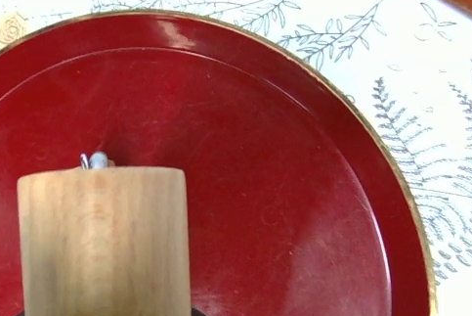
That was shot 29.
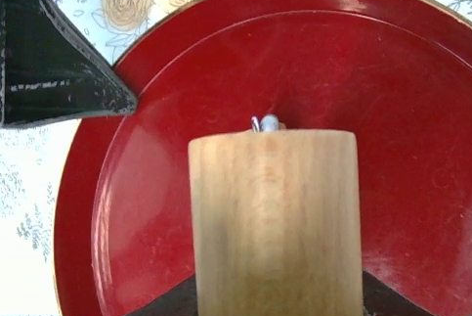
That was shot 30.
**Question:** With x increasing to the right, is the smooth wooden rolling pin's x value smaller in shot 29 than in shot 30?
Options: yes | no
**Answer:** yes

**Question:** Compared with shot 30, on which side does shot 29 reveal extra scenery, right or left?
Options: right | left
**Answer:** right

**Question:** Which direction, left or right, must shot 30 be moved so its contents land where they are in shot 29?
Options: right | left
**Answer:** left

